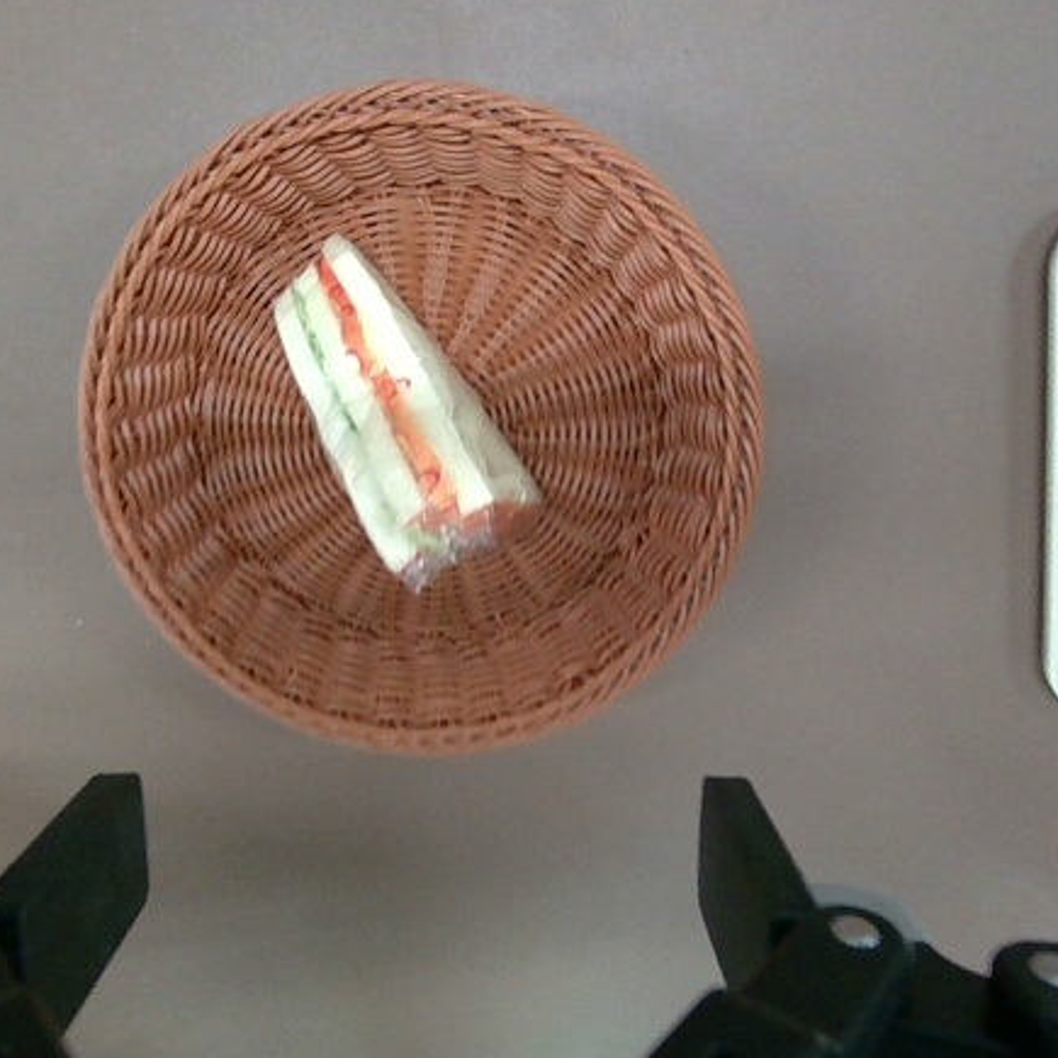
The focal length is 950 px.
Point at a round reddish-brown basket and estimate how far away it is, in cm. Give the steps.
Position in the image: (572, 290)
Endpoints: (115, 264), (726, 570)
Size in pixels = √((726 - 115)² + (570 - 264)²) = 683 px
Actual size ≈ 28.8 cm
Distance from the camera = focal length · actual size / size in pixels = 950 · 28.8 / 683 = 40.1 cm
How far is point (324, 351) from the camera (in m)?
0.385
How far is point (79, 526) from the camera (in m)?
0.470
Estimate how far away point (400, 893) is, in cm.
52.7
